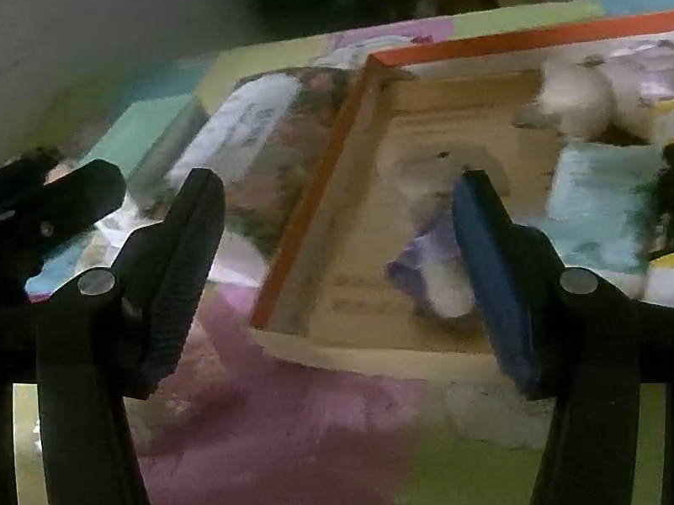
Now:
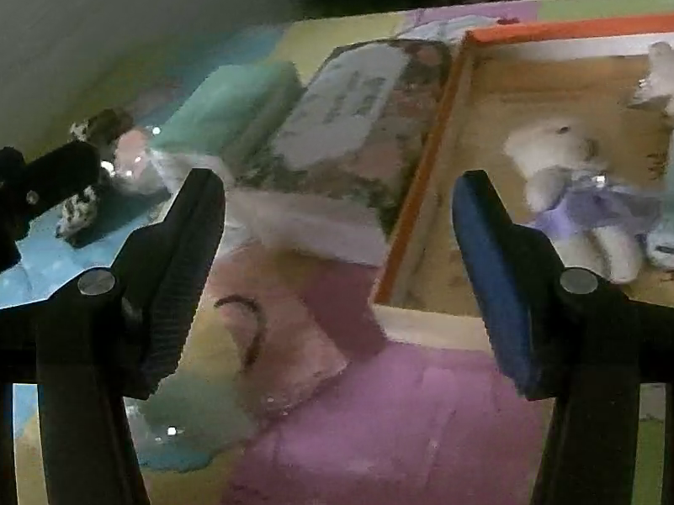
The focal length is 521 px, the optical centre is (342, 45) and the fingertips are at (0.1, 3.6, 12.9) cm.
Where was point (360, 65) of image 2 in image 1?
[256, 97]
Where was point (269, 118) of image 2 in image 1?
[170, 151]
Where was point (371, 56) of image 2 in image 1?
[267, 87]
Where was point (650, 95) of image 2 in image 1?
[539, 113]
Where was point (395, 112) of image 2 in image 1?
[278, 142]
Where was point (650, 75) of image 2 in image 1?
[542, 93]
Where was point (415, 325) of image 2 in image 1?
[295, 347]
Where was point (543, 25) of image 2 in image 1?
[454, 42]
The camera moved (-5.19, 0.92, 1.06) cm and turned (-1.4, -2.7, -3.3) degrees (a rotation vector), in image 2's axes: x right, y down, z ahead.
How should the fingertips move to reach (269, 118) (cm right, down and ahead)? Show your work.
Same point in image 1: (170, 151)
Lens distortion: too large to triangulate
Estimated depth ≈ 30.0 cm
Right of the camera = (x - centre x) × depth / focal length = (269 - 342) × 30.0 / 521 = -4.2 cm
Down from the camera = (y - centre y) × depth / focal length = (118 - 45) × 30.0 / 521 = 4.2 cm
Offset = (right, down, depth) - fingertips = (-4.2, 4.2, 30.0) - (0.1, 3.6, 12.9) = (-4.3, 0.6, 17.1) cm
Between the fingers? no
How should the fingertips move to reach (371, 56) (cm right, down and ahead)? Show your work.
Same point in image 1: (267, 87)
Lens distortion: small
With the camera's turn undone = (267, 87) rotated by (1.4, 2.7, 3.3) degrees = (290, 70)
Parallax in x = 290 - 371 = -81 px
Pixels from centre = 290 - 342 = -52 px
Depth = (focal length × move right - pixels from centre × move ahead) / parallax = (521 × (-5.19) - (-52) × 1.06) / (-81) = (-2703.99 - (-55.12)) / (-81) = -2648.87 / (-81) = 32.7 cm
Right of the camera = (x - centre x) × depth / focal length = (371 - 342) × 32.7 / 521 = 1.8 cm
Down from the camera = (y - centre y) × depth / focal length = (56 - 45) × 32.7 / 521 = 0.7 cm
Offset = (right, down, depth) - fingertips = (1.8, 0.7, 32.7) - (0.1, 3.6, 12.9) = (1.7, -2.9, 19.8) cm
Between the fingers? no
